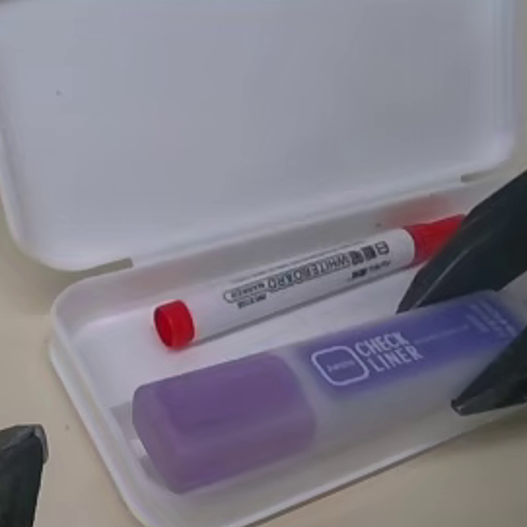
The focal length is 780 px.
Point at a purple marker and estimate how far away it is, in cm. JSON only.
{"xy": [214, 424], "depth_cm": 18.3}
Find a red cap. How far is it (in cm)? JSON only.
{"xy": [175, 327], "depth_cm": 22.8}
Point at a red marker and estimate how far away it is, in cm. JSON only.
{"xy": [218, 308], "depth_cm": 24.1}
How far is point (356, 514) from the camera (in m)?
0.207
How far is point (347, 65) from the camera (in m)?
0.262
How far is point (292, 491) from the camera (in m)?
0.207
